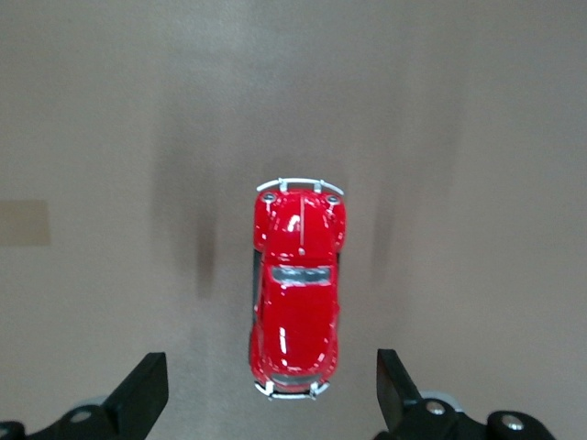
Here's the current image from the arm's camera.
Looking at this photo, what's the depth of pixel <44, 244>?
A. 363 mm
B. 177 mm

B

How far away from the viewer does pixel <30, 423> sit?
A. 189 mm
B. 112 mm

A

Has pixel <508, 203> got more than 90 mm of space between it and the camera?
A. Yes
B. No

A

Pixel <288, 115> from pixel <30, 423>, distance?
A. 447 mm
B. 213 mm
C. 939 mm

B

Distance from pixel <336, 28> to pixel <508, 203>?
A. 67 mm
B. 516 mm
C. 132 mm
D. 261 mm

C

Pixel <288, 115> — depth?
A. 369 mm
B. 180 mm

B

